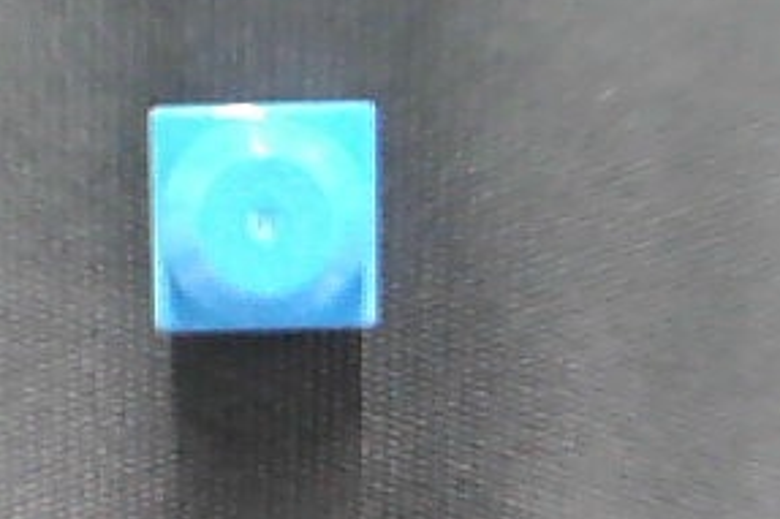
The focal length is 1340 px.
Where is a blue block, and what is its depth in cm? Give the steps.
Location: (264, 186)
Edge pixels: (154, 219), (377, 214)
Apparent size = √((377 - 154)² + (219 - 214)²) = 223 px
Actual size ≈ 3.2 cm
Depth = focal length × actual size / apparent size = 1340 × 3.2 / 223 = 19.2 cm
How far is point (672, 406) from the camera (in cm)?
21.8
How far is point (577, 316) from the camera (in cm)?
21.7
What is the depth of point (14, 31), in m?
0.214
